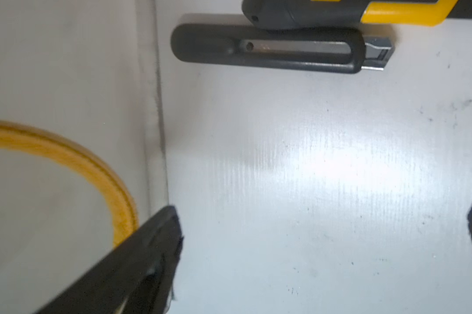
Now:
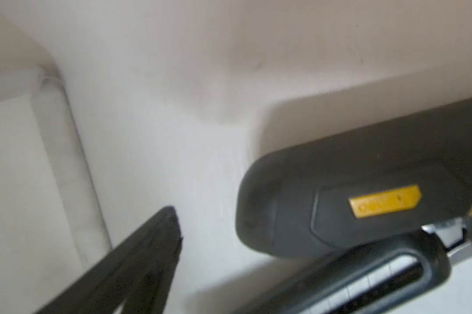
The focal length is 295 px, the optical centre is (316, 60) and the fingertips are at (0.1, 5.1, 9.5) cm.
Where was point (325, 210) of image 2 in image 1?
out of view
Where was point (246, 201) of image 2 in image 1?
out of view
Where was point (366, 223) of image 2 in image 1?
[314, 4]
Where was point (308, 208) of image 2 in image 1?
out of view
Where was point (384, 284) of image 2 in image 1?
[327, 57]
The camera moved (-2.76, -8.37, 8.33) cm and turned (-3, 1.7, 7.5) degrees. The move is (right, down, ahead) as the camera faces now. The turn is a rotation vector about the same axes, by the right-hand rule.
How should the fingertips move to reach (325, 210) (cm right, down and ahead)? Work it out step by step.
Same point in image 1: out of view, so can't triangulate
Depth by eye ≈ 8.9 cm
Right of the camera ≈ 0.3 cm
Down from the camera ≈ 4.2 cm
Offset = (right, down, depth) − fingertips = (0.3, 4.2, 8.9) − (0.1, 5.1, 9.5) = (0.2, -0.9, -0.6) cm
Between the fingers? maybe
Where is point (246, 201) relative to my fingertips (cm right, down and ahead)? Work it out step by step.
Same point in image 1: out of view, so can't triangulate
Depth by eye ≈ 9.7 cm
Right of the camera ≈ -2.3 cm
Down from the camera ≈ 4.4 cm
Offset = (right, down, depth) − fingertips = (-2.3, 4.4, 9.7) − (0.1, 5.1, 9.5) = (-2.4, -0.7, 0.2) cm
Between the fingers? maybe
